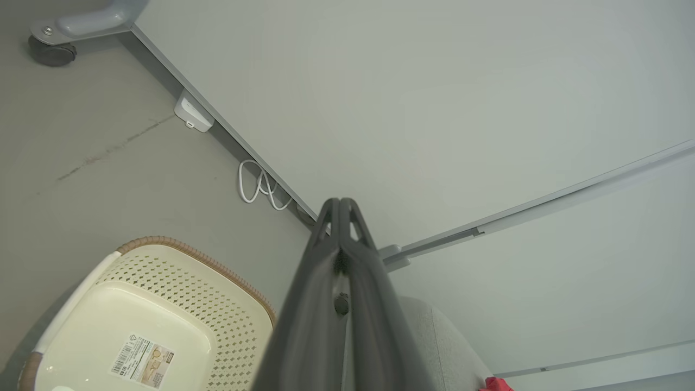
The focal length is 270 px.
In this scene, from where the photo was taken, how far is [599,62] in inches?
20.95

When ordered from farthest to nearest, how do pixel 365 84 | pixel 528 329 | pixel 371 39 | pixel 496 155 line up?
1. pixel 528 329
2. pixel 496 155
3. pixel 365 84
4. pixel 371 39

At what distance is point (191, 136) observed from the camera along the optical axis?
26.56 inches

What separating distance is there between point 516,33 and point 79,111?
2.816 feet

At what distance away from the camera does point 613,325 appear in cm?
104.7

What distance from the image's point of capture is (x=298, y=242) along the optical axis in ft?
2.806

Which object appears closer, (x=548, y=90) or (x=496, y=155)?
(x=548, y=90)

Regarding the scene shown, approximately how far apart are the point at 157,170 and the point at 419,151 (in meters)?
0.613

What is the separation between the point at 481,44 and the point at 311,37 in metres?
0.352

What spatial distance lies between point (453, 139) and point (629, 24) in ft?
1.296

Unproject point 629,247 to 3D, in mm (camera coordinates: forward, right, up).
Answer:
(808, 898, -195)

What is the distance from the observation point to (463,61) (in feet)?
1.838

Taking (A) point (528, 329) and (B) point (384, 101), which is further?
(A) point (528, 329)

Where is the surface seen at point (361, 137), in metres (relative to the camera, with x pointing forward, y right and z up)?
(0.687, 0.036, 0.128)

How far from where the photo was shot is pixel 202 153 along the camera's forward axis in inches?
26.85

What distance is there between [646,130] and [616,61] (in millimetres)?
216

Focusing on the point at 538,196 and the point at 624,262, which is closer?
the point at 538,196

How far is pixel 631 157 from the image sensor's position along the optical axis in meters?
0.647

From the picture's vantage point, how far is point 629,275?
87.6cm

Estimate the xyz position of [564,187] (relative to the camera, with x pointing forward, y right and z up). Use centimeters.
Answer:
(72.3, 60.2, -0.1)

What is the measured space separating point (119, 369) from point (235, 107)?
558 millimetres

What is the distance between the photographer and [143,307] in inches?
16.74

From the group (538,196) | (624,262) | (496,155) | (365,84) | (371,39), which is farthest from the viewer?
(624,262)
